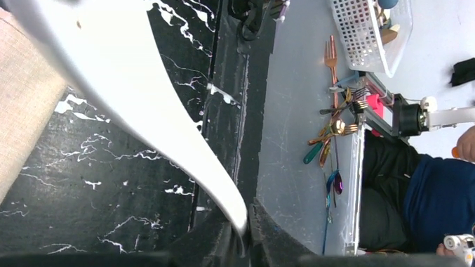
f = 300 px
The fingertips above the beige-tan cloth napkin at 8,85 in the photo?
no

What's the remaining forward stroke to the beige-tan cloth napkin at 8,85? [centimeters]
11.7

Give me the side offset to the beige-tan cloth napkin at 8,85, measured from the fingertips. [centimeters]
18.4 left

